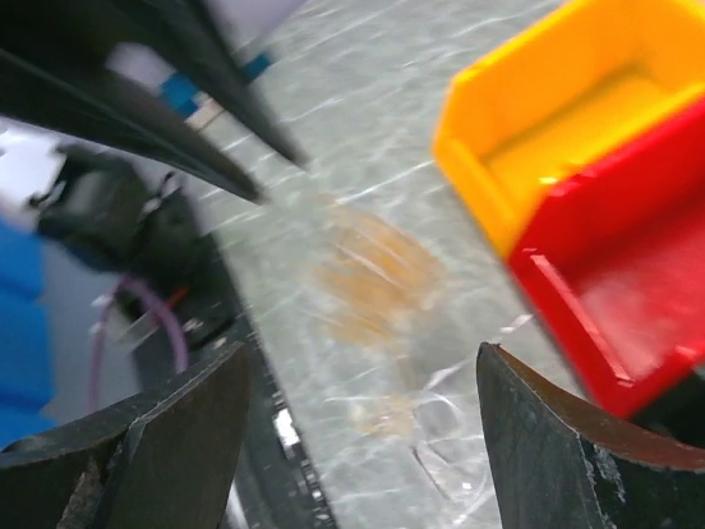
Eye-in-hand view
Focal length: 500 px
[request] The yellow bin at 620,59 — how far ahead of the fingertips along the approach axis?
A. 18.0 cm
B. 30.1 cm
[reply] B
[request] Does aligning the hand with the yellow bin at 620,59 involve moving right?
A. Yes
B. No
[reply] A
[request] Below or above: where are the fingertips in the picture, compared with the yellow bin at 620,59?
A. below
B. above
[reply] A
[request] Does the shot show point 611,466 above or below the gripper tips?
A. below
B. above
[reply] A
